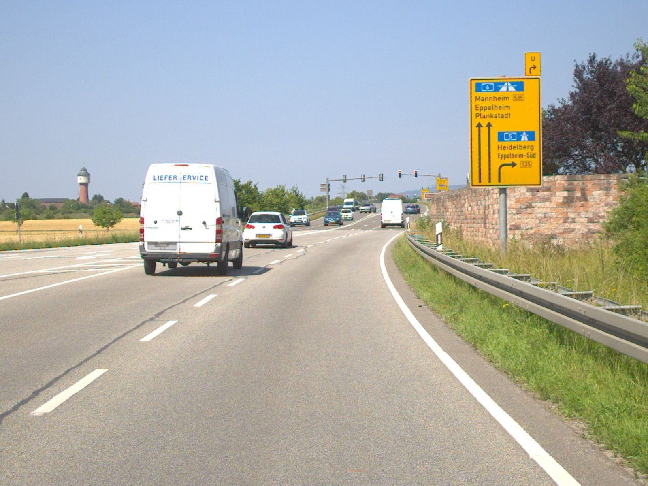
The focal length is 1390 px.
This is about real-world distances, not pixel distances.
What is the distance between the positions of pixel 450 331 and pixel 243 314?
389 centimetres

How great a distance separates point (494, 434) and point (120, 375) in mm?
4489

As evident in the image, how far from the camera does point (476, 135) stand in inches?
1459

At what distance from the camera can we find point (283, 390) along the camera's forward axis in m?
12.1

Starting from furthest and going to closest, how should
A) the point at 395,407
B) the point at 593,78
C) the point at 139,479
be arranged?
the point at 593,78
the point at 395,407
the point at 139,479

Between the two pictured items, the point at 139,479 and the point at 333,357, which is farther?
the point at 333,357

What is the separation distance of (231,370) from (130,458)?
4.77 m

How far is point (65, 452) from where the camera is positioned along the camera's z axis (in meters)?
8.82

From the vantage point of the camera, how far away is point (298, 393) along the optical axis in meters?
11.8

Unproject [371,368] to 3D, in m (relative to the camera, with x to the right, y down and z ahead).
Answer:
(0.47, 1.23, 13.72)

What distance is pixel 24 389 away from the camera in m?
11.7

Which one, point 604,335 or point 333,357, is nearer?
point 604,335

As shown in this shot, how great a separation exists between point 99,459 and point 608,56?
135 ft

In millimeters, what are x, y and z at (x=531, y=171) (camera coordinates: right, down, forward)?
(5524, -1900, 36951)

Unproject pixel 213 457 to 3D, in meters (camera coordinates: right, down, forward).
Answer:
(-0.70, 1.34, 8.76)

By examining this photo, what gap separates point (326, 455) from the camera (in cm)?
884

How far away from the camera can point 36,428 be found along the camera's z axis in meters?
9.79

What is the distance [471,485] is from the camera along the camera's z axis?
7.82 m

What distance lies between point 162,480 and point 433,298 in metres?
16.5

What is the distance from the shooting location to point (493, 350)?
49.6 feet

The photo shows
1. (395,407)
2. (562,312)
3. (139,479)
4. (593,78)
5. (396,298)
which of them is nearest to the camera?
(139,479)

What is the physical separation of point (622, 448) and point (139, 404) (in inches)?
160

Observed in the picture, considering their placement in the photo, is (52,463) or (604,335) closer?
(52,463)
